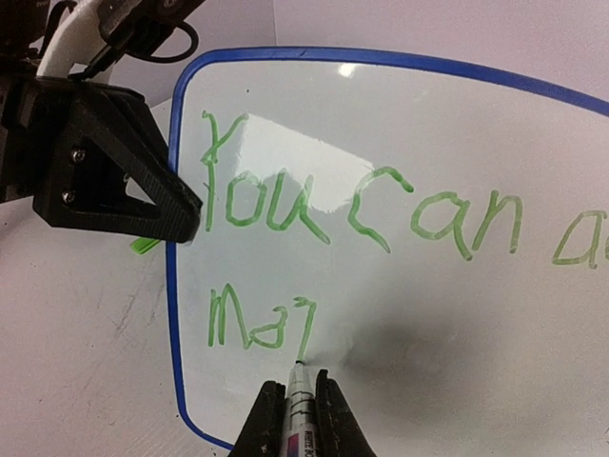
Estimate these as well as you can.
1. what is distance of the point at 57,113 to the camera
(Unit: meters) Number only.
0.109
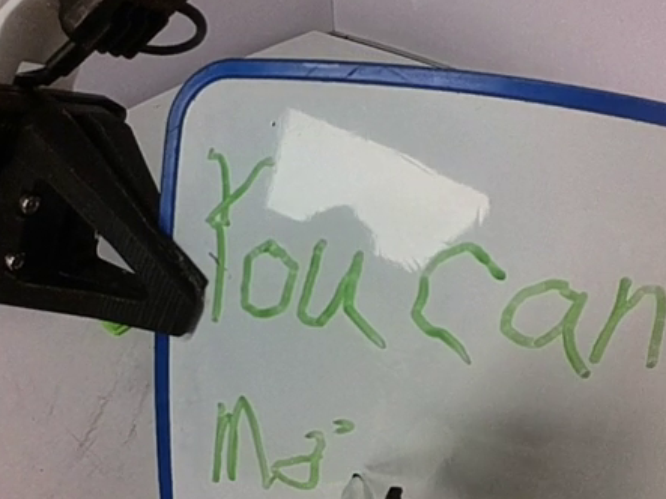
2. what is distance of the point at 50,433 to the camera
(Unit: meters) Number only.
0.264
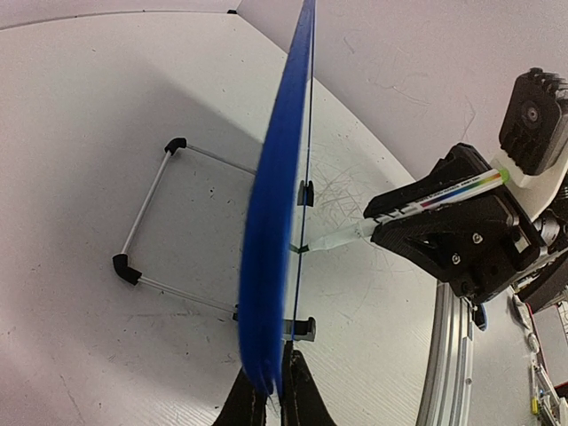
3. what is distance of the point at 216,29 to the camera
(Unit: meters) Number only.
0.540
